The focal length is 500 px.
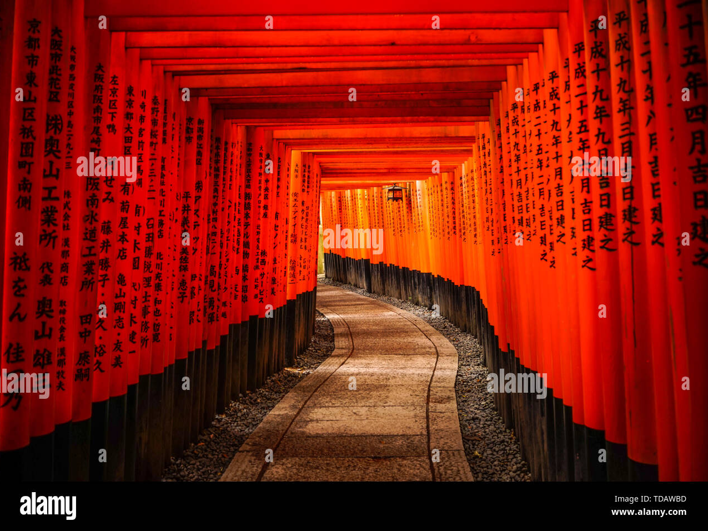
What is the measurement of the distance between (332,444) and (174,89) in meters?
3.81

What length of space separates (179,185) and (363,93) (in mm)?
2132

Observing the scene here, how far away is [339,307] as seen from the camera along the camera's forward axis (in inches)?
616

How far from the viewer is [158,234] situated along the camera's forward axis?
14.6ft

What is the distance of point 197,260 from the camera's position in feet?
17.4

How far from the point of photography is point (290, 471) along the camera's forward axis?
449cm

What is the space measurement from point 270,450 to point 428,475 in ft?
5.25

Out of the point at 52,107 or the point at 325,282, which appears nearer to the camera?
the point at 52,107

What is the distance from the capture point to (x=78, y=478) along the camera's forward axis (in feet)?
10.2

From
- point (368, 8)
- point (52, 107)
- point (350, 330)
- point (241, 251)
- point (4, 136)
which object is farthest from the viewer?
point (350, 330)

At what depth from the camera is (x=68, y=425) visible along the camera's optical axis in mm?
3013

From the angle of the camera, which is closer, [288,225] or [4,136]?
[4,136]

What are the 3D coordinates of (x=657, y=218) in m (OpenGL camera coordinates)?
(1.40, 0.22, -2.31)

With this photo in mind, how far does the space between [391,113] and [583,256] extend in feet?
11.9

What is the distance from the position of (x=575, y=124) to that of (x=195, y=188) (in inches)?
146

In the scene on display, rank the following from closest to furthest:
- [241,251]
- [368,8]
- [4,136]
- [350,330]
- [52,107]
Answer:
1. [4,136]
2. [52,107]
3. [368,8]
4. [241,251]
5. [350,330]

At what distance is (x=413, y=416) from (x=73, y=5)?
5046mm

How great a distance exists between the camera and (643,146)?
7.72 ft

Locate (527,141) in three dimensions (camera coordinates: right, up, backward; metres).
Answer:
(1.47, 1.05, -4.22)

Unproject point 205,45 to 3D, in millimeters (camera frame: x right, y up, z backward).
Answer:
(-1160, 1715, -3879)

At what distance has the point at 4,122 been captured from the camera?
2.38 metres

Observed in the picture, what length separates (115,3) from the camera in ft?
10.9

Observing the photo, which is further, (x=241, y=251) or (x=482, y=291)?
(x=482, y=291)
